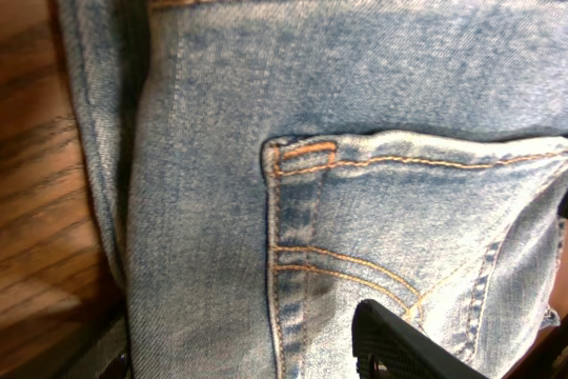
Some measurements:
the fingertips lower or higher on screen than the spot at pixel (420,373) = higher
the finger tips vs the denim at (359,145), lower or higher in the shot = lower
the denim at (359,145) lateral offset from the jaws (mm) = right 32
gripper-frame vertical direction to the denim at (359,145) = up
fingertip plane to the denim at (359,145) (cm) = 2.4
